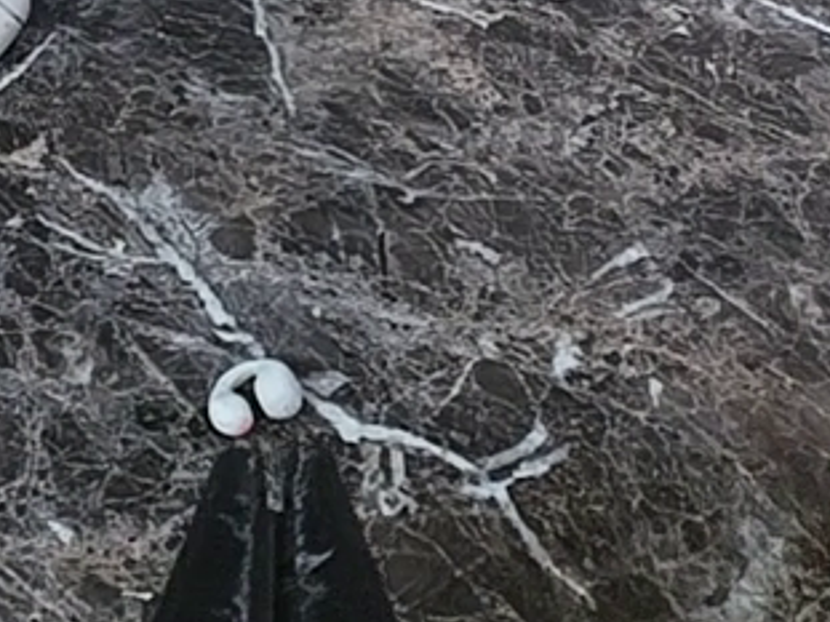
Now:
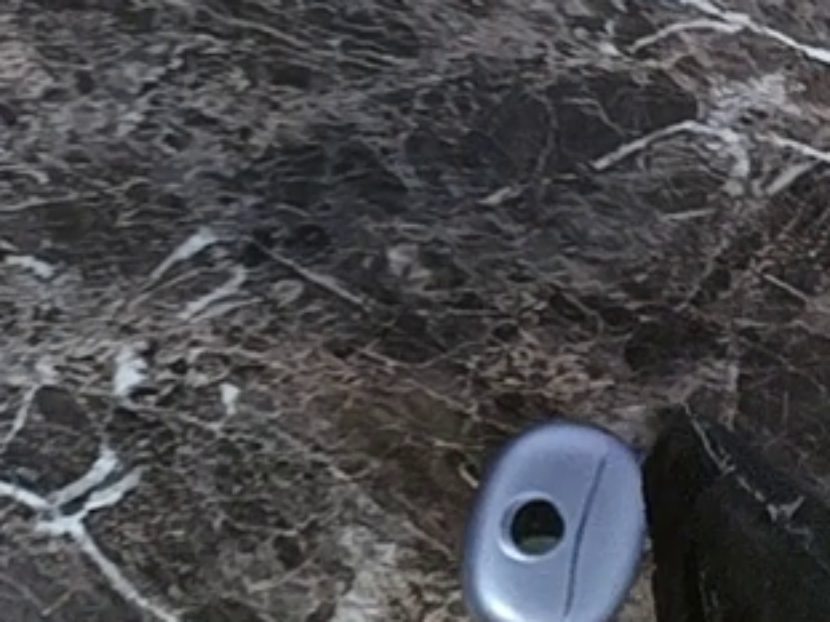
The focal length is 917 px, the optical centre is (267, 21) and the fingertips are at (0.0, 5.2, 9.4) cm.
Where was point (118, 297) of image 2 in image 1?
[561, 290]
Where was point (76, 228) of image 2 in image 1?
[523, 225]
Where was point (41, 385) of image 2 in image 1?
[481, 358]
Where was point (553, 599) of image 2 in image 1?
out of view
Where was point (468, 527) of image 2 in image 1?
out of view
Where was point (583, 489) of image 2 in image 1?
out of view
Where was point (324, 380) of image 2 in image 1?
[735, 386]
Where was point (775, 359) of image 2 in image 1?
out of view
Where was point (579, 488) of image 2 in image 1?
out of view
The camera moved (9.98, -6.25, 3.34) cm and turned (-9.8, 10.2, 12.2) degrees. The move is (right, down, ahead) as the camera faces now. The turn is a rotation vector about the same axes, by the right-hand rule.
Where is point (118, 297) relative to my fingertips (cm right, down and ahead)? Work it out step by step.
Same point in image 1: (561, 290)
Lens distortion: too large to triangulate
Estimated depth ≈ 26.6 cm
Right of the camera ≈ -4.5 cm
Down from the camera ≈ 8.4 cm
Offset = (right, down, depth) - fingertips = (-4.5, 8.4, 26.6) - (0.0, 5.2, 9.4) = (-4.5, 3.2, 17.2) cm
Is that point where the fingertips would close? no
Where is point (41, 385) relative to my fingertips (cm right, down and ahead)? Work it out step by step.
Same point in image 1: (481, 358)
Lens distortion: too large to triangulate
Estimated depth ≈ 25.1 cm
Right of the camera ≈ -6.7 cm
Down from the camera ≈ 10.8 cm
Offset = (right, down, depth) - fingertips = (-6.7, 10.8, 25.1) - (0.0, 5.2, 9.4) = (-6.7, 5.6, 15.7) cm
Is that point where the fingertips would close? no
